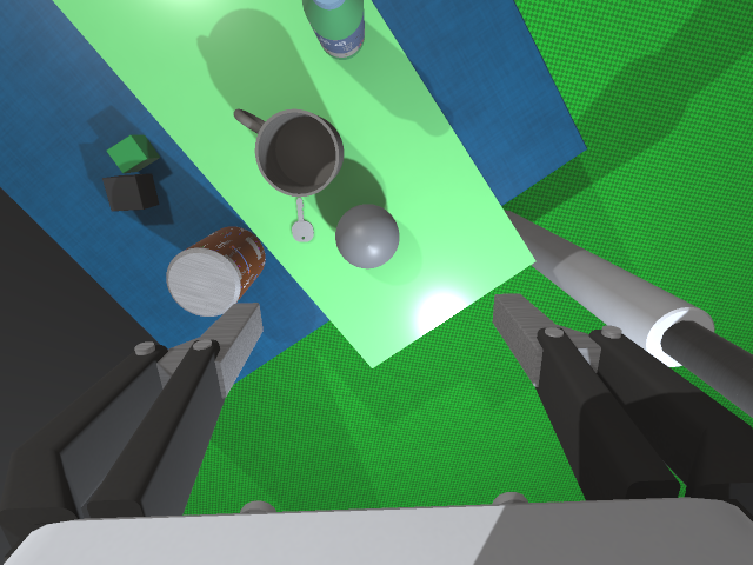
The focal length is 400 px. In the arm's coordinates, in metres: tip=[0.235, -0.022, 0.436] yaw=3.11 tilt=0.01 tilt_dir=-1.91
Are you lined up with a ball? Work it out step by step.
Ball: at (367, 236)
Going straight down, the gripper lands at: (372, 189)
Error right in the picture ≈ -0.007 m
Error up in the picture ≈ -0.039 m
Picture right, in the arm's axes = (cos(yaw), sin(yaw)) = (cos(3.11), sin(3.11)) = (-1.000, 0.032)
Picture up, in the arm's axes = (-sin(yaw), cos(yaw)) = (-0.032, -1.000)
Move = error right · picture right + error up · picture up = -0.007 · (-1.000, 0.032) + (-0.039) · (-0.032, -1.000) = (0.008, 0.039) m
New position = tip + move = (0.235, -0.022) + (0.008, 0.039) = (0.243, 0.017) m
Distance to move = √(0.008² + 0.039²) = 0.040 m
Lined up (within 0.02 m)? 0.040 ≥ 0.02, so no
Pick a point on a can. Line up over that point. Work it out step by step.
Can: at (215, 271)
Going straight down, the gripper lands at: (372, 189)
Error right in the picture ≈ -0.158 m
Error up in the picture ≈ -0.062 m
Picture right, in the arm's axes = (cos(yaw), sin(yaw)) = (cos(3.11), sin(3.11)) = (-1.000, 0.032)
Picture up, in the arm's axes = (-sin(yaw), cos(yaw)) = (-0.032, -1.000)
Move = error right · picture right + error up · picture up = -0.158 · (-1.000, 0.032) + (-0.062) · (-0.032, -1.000) = (0.160, 0.057) m
New position = tip + move = (0.235, -0.022) + (0.160, 0.057) = (0.395, 0.035) m
Distance to move = √(0.160² + 0.057²) = 0.170 m
Lined up before the move (within 0.02 m)? 0.170 ≥ 0.02, so no
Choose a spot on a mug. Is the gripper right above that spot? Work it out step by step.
Mug: at (295, 150)
Going straight down, the gripper lands at: (372, 189)
Error right in the picture ≈ -0.087 m
Error up in the picture ≈ 0.047 m
Picture right, in the arm's axes = (cos(yaw), sin(yaw)) = (cos(3.11), sin(3.11)) = (-1.000, 0.032)
Picture up, in the arm's axes = (-sin(yaw), cos(yaw)) = (-0.032, -1.000)
Move = error right · picture right + error up · picture up = -0.087 · (-1.000, 0.032) + 0.047 · (-0.032, -1.000) = (0.085, -0.050) m
New position = tip + move = (0.235, -0.022) + (0.085, -0.050) = (0.320, -0.072) m
Distance to move = √(0.085² + (-0.050)²) = 0.099 m
Lined up (within 0.02 m)? 0.099 ≥ 0.02, so no
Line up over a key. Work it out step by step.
Key: at (301, 225)
Going straight down, the gripper lands at: (372, 189)
Error right in the picture ≈ -0.088 m
Error up in the picture ≈ -0.040 m
Picture right, in the arm's axes = (cos(yaw), sin(yaw)) = (cos(3.11), sin(3.11)) = (-1.000, 0.032)
Picture up, in the arm's axes = (-sin(yaw), cos(yaw)) = (-0.032, -1.000)
Move = error right · picture right + error up · picture up = -0.088 · (-1.000, 0.032) + (-0.040) · (-0.032, -1.000) = (0.089, 0.037) m
New position = tip + move = (0.235, -0.022) + (0.089, 0.037) = (0.324, 0.015) m
Distance to move = √(0.089² + 0.037²) = 0.096 m
Lined up before the move (within 0.02 m)? 0.096 ≥ 0.02, so no
